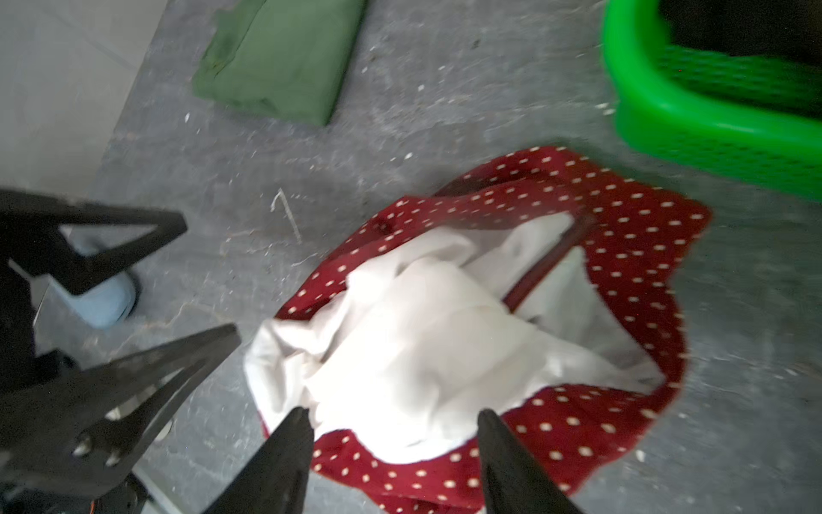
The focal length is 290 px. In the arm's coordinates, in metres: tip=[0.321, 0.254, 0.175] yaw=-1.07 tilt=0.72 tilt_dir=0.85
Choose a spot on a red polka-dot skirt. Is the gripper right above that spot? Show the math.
Red polka-dot skirt: pixel (578, 425)
Going straight down, the gripper lands at: (425, 389)
Offset right in the image ≈ 0.068 m
Offset up in the image ≈ -0.013 m
Image right, in the arm's axes = (cos(yaw), sin(yaw)) = (cos(-1.07), sin(-1.07)) = (0.480, -0.877)
Image up, in the arm's axes = (-sin(yaw), cos(yaw)) = (0.877, 0.480)
Move = offset right · image right + offset up · image up = 0.068 · (0.480, -0.877) + (-0.013) · (0.877, 0.480) = (0.021, -0.066) m
Target = tip + move = (0.321, 0.254) + (0.021, -0.066) = (0.342, 0.188) m
Length of the move = √(0.021² + (-0.066)²) = 0.069 m
Lined up (within 0.02 m)? 0.069 ≥ 0.02, so no
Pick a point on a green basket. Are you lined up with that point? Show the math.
Green basket: pixel (698, 115)
Going straight down, the gripper lands at: (425, 389)
Offset right in the image ≈ 0.133 m
Offset up in the image ≈ 0.124 m
Image right, in the arm's axes = (cos(yaw), sin(yaw)) = (cos(-1.07), sin(-1.07)) = (0.480, -0.877)
Image up, in the arm's axes = (-sin(yaw), cos(yaw)) = (0.877, 0.480)
Move = offset right · image right + offset up · image up = 0.133 · (0.480, -0.877) + 0.124 · (0.877, 0.480) = (0.173, -0.057) m
Target = tip + move = (0.321, 0.254) + (0.173, -0.057) = (0.494, 0.197) m
Length of the move = √(0.173² + (-0.057)²) = 0.182 m
Lined up (within 0.02 m)? 0.182 ≥ 0.02, so no
